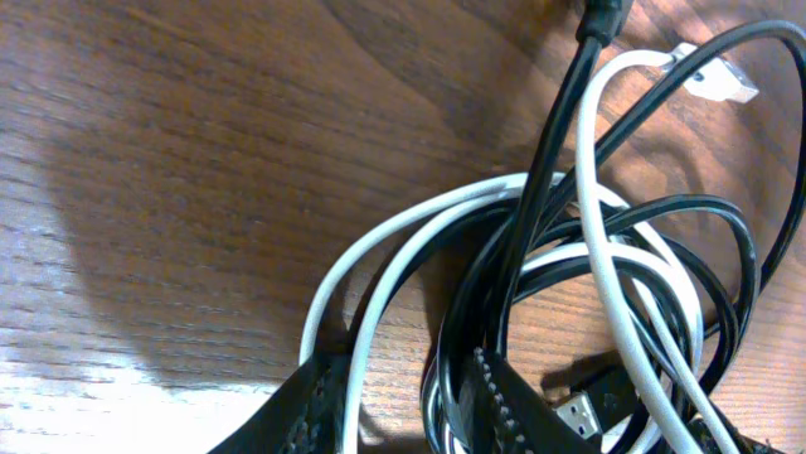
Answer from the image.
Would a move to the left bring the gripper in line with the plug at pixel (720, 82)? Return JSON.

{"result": false}

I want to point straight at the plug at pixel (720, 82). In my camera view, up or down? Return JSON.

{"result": "up"}

